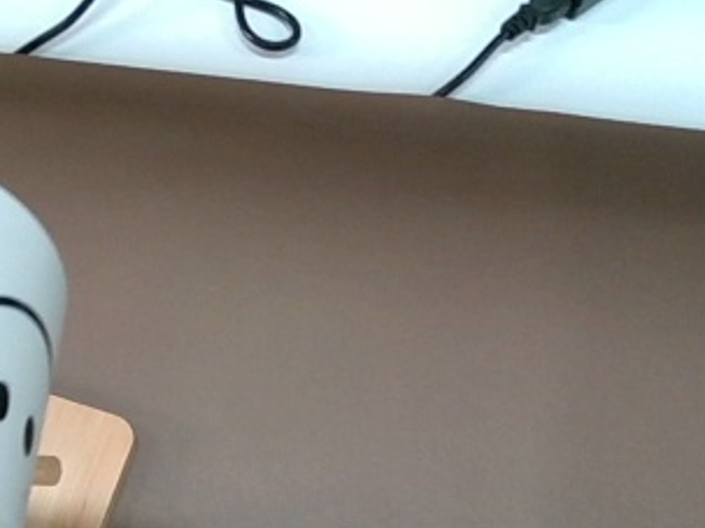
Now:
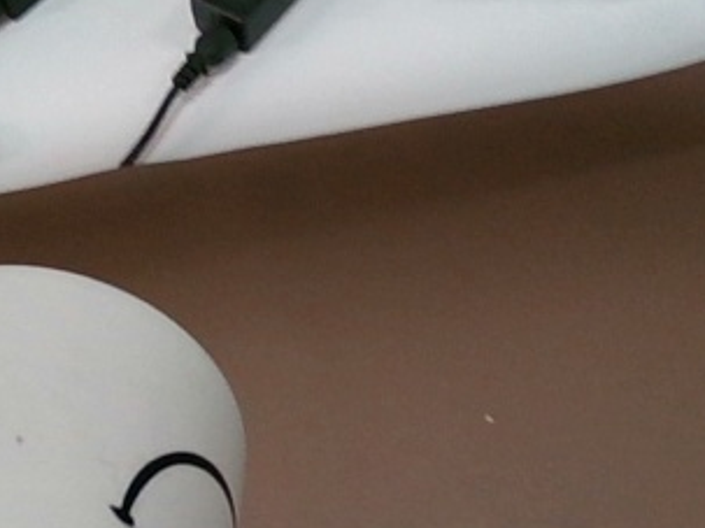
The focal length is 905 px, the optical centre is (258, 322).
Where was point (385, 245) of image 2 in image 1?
[674, 245]
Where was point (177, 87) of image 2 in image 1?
[504, 33]
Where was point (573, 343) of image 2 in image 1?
out of view
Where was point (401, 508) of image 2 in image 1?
[644, 492]
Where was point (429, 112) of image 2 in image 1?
out of view
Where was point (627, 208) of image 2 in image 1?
out of view
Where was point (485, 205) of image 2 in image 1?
out of view
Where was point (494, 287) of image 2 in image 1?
out of view
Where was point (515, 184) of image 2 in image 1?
out of view
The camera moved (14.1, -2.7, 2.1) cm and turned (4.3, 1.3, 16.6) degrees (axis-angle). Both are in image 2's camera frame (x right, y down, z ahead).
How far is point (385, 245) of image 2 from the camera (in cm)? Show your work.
In image 1: (674, 245)
Lens distortion: small
With the camera's turn undone = (674, 245) rotated by (-4.3, -1.3, -16.6) degrees = (618, 202)
Parallax in x = 618 − 385 = 233 px
Pixels from centre = 618 − 258 = 360 px
Depth = (focal length × move right − pixels from centre × move ahead) / parallax = (905 × 14.1 − 360 × 2.1) / 233 = (12760.5 − 756) / 233 = 12004.5 / 233 = 51.5 cm
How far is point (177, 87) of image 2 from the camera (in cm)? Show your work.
In image 1: (504, 33)
Lens distortion: small
With the camera's turn undone = (504, 33) rotated by (-4.3, -1.3, -16.6) degrees = (397, 53)
Parallax in x = 397 − 177 = 220 px
Pixels from centre = 397 − 258 = 139 px
Depth = (focal length × move right − pixels from centre × move ahead) / parallax = (905 × 14.1 − 139 × 2.1) / 220 = (12760.5 − 291.9) / 220 = 12468.6 / 220 = 56.7 cm
